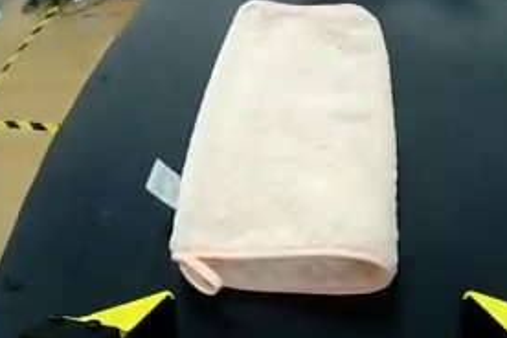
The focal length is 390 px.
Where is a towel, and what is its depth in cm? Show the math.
Pixel: (289, 147)
Opposite edges: (188, 147), (395, 147)
Apparent size = 395 − 188 = 207 px
Real size ≈ 17.5 cm
Depth = focal length × real size ÷ apparent size = 390 × 17.5 ÷ 207 = 33.0 cm
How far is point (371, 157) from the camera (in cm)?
31.6
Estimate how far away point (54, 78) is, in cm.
149.5
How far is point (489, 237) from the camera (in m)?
0.32
